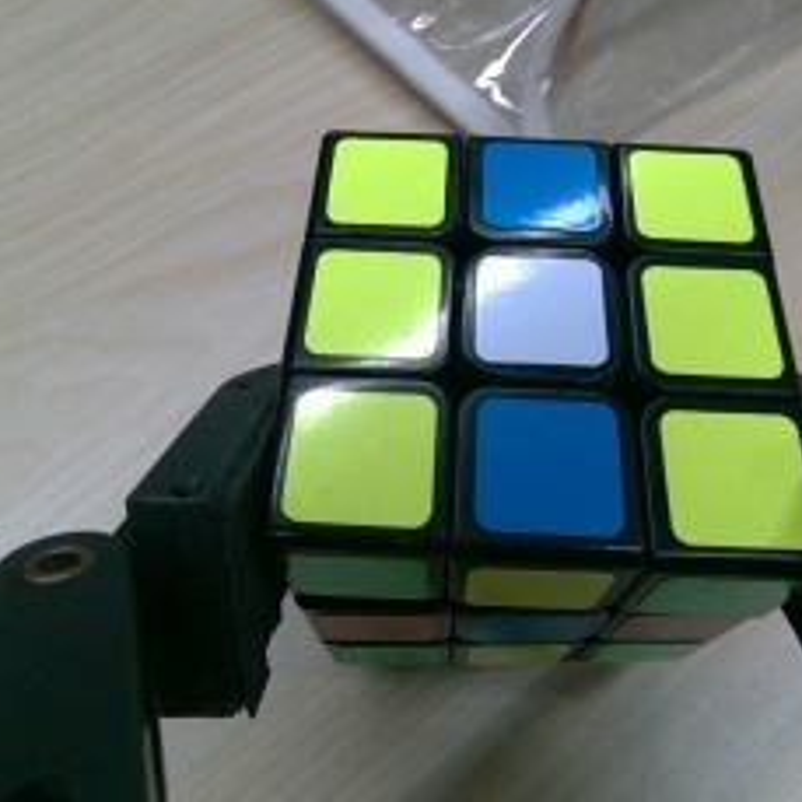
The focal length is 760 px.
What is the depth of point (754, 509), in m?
0.069
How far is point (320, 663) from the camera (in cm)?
13.1
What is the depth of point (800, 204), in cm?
18.8
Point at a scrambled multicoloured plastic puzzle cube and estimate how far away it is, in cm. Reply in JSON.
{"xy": [544, 495], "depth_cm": 6.8}
